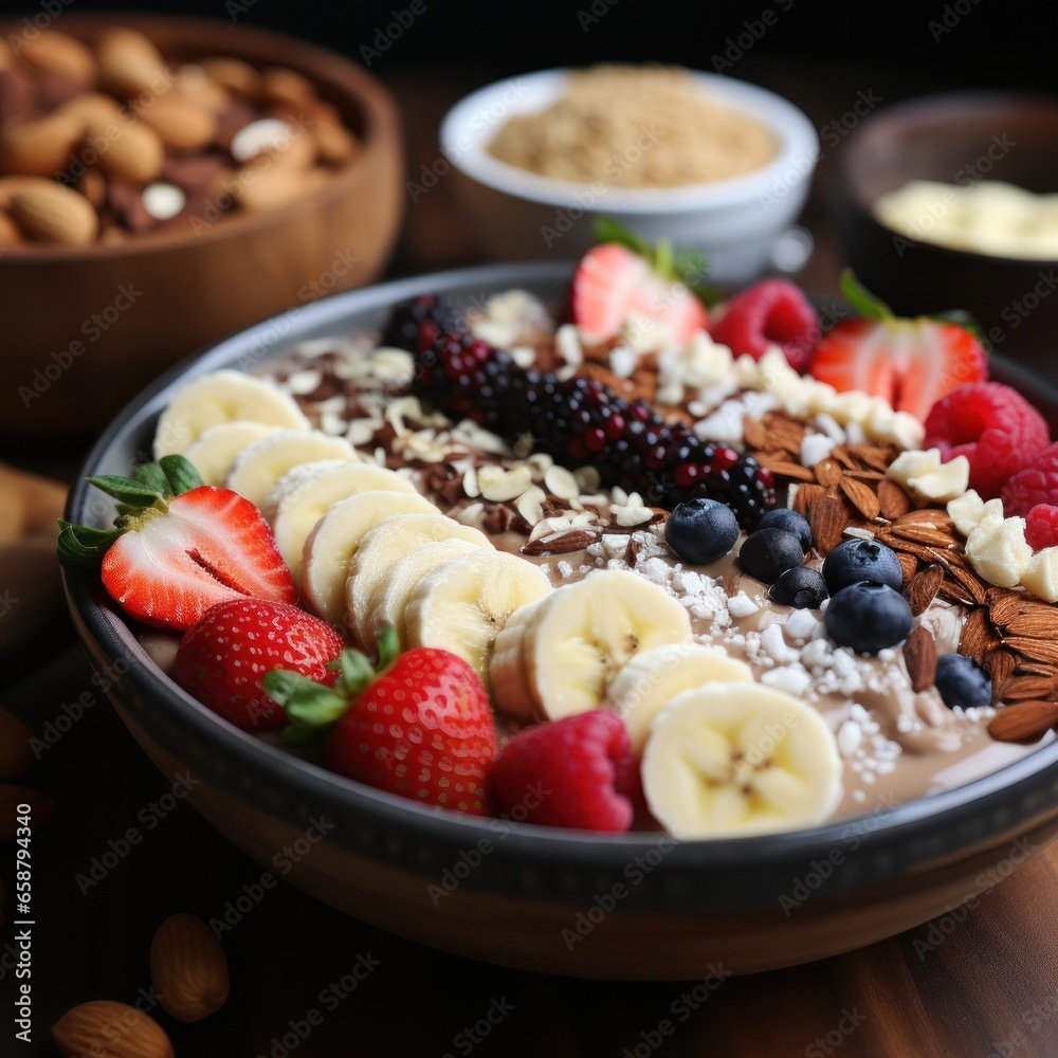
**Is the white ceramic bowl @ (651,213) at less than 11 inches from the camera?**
no

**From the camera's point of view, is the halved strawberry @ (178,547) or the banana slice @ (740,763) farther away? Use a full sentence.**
Given the banana slice @ (740,763) and the halved strawberry @ (178,547), the farther one from the lens is the halved strawberry.

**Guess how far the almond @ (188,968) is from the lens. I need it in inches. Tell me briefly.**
The almond @ (188,968) is at a depth of 10.9 inches.

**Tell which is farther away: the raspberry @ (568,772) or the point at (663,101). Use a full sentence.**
From the camera's viewpoint, the farther of the raspberry @ (568,772) and the point at (663,101) is the point at (663,101).

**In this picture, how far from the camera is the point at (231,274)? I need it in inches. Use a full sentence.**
The camera's distance to the point at (231,274) comes out to 15.5 inches.

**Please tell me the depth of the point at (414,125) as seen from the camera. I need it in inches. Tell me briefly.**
The depth of the point at (414,125) is 23.6 inches.

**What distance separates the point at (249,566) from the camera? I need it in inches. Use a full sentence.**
The estimated depth of the point at (249,566) from the camera is 12.1 inches.

